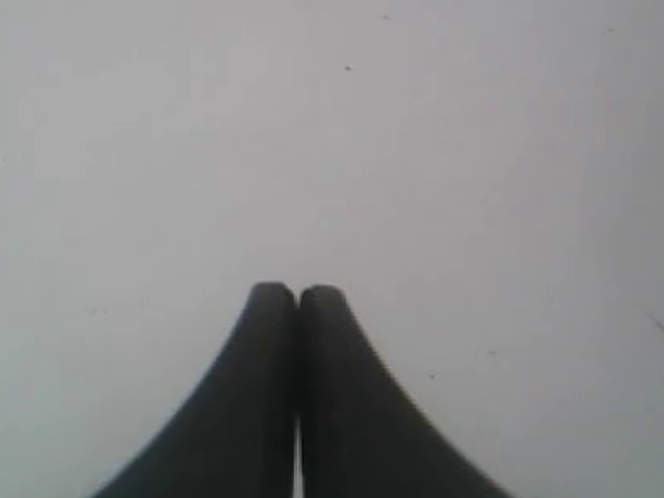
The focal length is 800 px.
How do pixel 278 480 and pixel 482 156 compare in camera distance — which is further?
pixel 482 156

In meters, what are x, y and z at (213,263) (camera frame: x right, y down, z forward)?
(-0.037, 0.005, 0.250)

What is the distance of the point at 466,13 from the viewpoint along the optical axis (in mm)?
244

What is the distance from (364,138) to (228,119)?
4.3cm

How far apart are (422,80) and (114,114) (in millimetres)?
97

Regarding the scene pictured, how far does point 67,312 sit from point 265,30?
10.8 centimetres

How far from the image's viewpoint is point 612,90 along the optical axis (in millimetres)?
245

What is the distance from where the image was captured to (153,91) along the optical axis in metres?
0.25

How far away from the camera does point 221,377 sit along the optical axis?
0.09 m

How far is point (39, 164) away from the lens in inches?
9.76

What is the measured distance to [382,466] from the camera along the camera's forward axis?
7.6 centimetres

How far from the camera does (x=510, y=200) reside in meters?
0.25

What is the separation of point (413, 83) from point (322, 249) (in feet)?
0.19

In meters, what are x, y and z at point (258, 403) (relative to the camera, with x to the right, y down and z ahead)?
(-0.008, 0.016, 0.087)

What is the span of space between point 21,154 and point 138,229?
1.74 inches

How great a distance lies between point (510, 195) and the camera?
0.25 metres

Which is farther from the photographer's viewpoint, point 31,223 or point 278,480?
point 31,223

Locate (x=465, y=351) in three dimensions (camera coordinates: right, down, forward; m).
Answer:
(0.040, 0.031, 0.250)

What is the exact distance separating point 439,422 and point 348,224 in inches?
2.58

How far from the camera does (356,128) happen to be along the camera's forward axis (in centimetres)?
24.7
